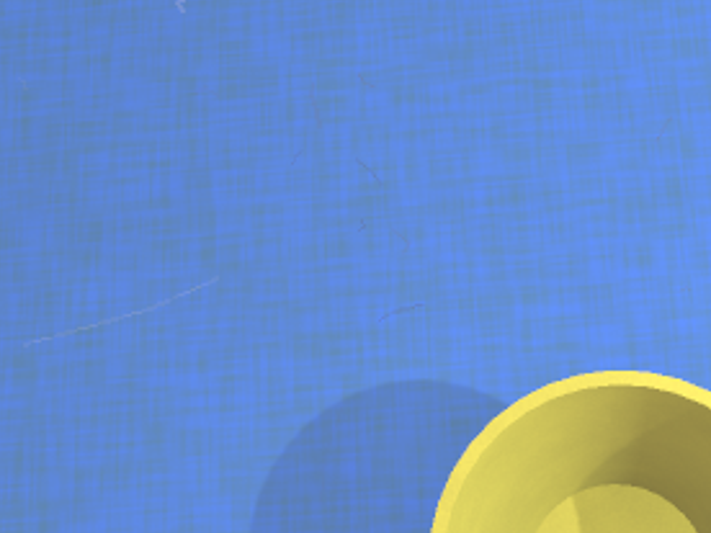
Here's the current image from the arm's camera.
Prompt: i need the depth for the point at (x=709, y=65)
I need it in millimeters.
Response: Around 387mm.

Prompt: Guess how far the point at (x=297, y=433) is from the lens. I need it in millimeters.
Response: Around 381mm.

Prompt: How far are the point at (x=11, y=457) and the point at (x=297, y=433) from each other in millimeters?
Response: Around 82mm.

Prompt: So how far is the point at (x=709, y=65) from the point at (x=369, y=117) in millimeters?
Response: Around 102mm.

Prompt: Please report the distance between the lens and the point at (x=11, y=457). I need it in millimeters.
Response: Around 393mm.

